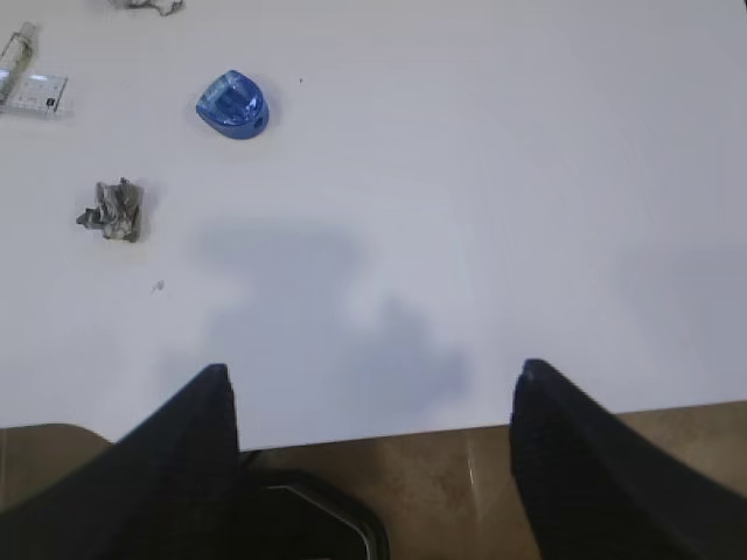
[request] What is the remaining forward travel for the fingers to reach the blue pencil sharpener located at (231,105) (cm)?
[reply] 26.1 centimetres
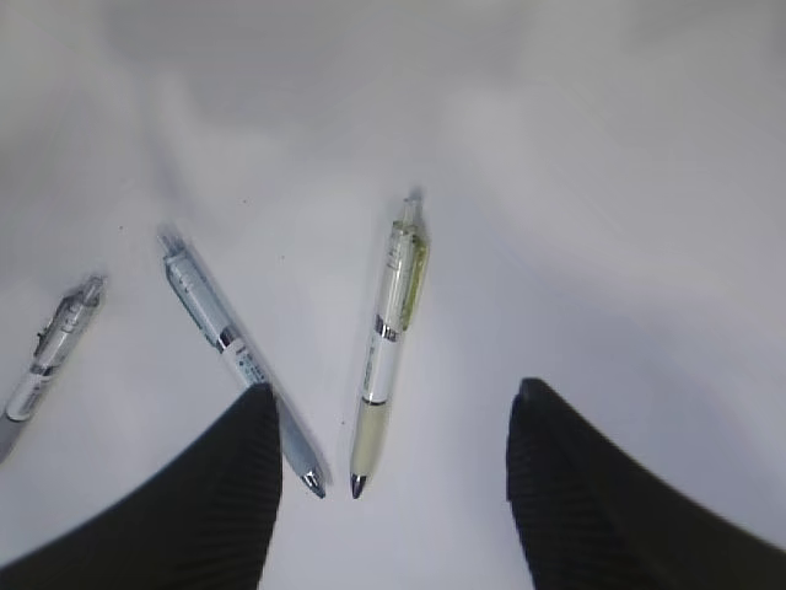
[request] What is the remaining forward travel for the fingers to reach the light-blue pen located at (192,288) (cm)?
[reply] 15.2 centimetres
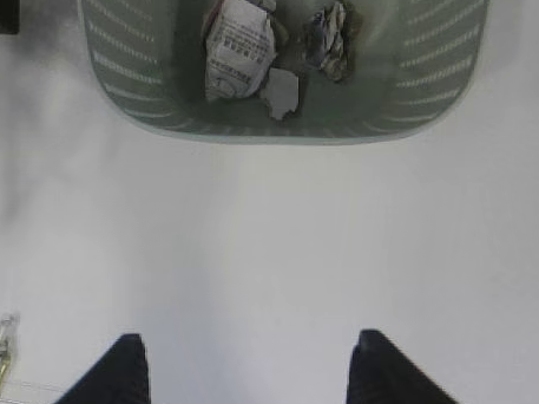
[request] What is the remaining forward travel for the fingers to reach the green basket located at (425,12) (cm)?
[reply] 19.4 centimetres
